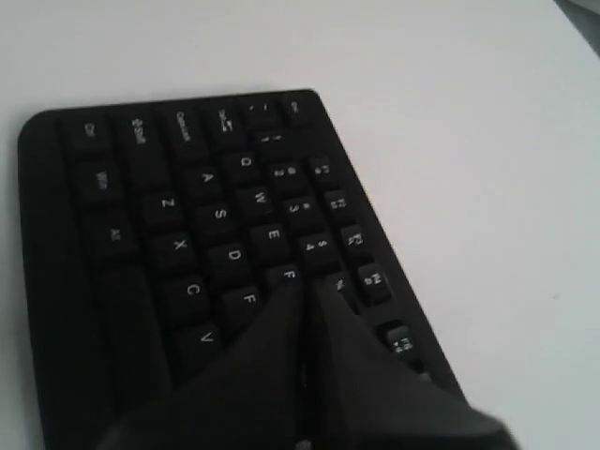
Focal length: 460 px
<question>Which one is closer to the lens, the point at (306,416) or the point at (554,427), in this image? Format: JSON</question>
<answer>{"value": "point at (306,416)"}</answer>
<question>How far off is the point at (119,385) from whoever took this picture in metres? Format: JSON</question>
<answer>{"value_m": 0.151}</answer>
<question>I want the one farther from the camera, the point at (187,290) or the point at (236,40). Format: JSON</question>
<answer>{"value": "point at (236,40)"}</answer>
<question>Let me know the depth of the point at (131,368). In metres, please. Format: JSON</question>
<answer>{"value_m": 0.153}</answer>
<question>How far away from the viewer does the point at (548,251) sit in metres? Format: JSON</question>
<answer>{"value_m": 0.276}</answer>
